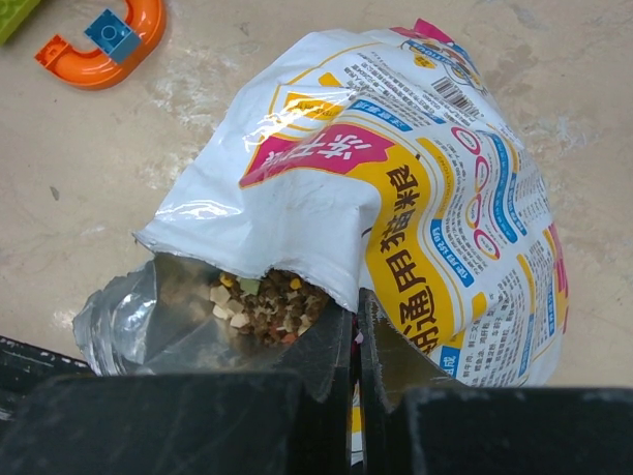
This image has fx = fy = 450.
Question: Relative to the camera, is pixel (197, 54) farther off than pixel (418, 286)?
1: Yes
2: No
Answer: 1

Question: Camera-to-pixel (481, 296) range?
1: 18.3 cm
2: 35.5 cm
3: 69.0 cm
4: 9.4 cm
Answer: 1

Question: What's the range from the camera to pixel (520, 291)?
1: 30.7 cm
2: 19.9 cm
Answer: 2

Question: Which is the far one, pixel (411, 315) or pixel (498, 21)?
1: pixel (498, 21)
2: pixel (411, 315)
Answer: 1

